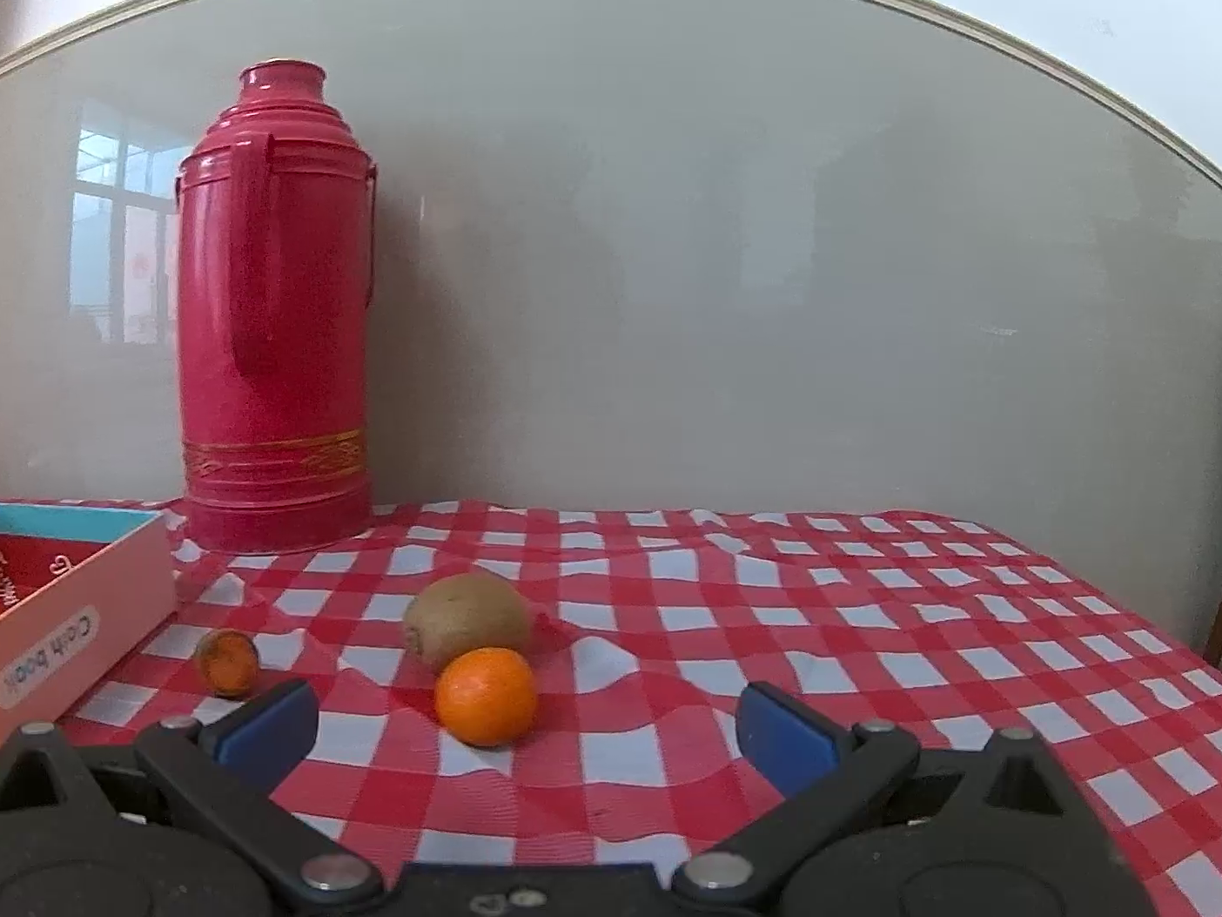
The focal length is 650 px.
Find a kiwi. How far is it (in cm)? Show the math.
Pixel: (456, 616)
Edge pixels: (404, 634), (526, 604)
Apparent size = √((526 - 404)² + (634 - 604)²) = 126 px
Real size ≈ 5.5 cm
Distance from the camera = focal length × real size / apparent size = 650 × 5.5 / 126 = 28.4 cm
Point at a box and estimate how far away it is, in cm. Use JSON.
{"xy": [64, 588], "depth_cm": 22.7}
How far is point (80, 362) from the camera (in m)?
0.54
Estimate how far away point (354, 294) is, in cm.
43.1
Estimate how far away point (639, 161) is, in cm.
48.2
